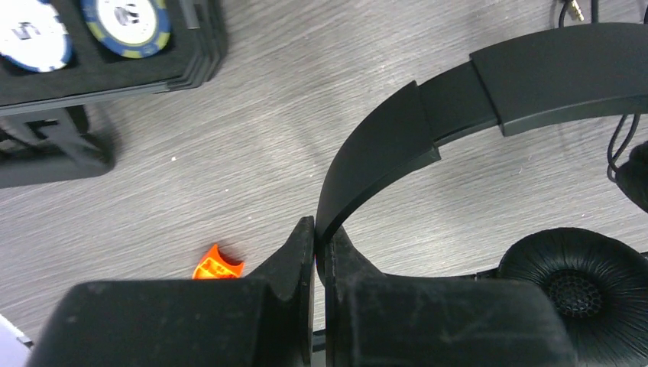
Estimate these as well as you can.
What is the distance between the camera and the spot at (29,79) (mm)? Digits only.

172

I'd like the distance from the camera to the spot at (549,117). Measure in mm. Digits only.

69

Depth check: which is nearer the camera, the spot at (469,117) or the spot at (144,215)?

spot at (469,117)

